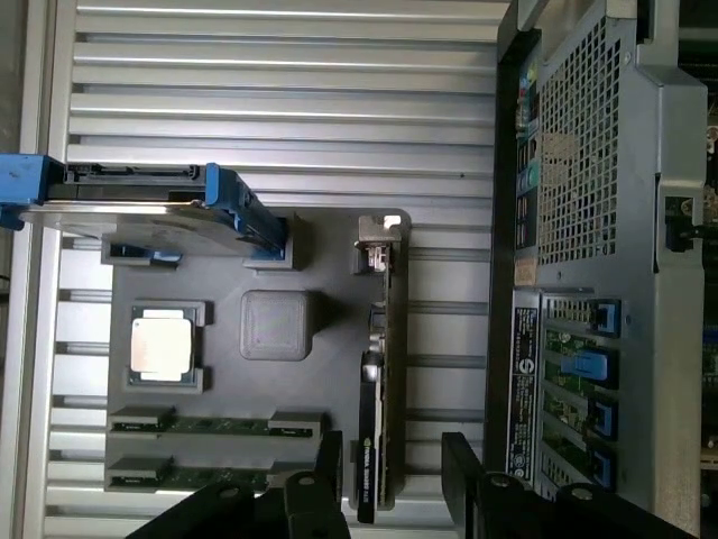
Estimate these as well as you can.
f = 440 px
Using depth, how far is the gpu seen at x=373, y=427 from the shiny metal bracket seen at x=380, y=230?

The real-world distance between the gpu seen at x=373, y=427 and the shiny metal bracket seen at x=380, y=230 is approximately 112 mm.

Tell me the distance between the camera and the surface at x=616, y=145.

The image puts the surface at x=616, y=145 at a depth of 187 mm.

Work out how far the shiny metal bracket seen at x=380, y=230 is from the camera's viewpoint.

In this image, the depth of the shiny metal bracket seen at x=380, y=230 is roughly 199 mm.

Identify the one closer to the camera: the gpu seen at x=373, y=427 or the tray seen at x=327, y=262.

Between the gpu seen at x=373, y=427 and the tray seen at x=327, y=262, the one more in the foreground is the gpu.

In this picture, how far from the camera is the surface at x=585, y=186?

The surface at x=585, y=186 is at a depth of 211 mm.

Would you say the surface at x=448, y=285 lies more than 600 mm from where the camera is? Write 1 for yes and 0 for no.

0

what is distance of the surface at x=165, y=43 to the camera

The camera sees the surface at x=165, y=43 at a depth of 335 mm.

